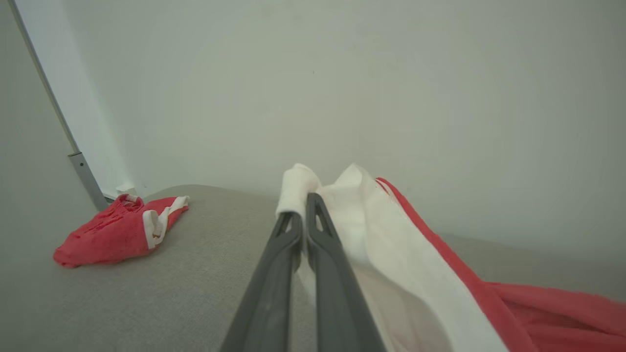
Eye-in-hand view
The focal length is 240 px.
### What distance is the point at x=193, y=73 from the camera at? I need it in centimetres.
65.7 centimetres or so.

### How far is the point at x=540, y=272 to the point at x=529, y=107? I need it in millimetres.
About 263 millimetres, straight-line.

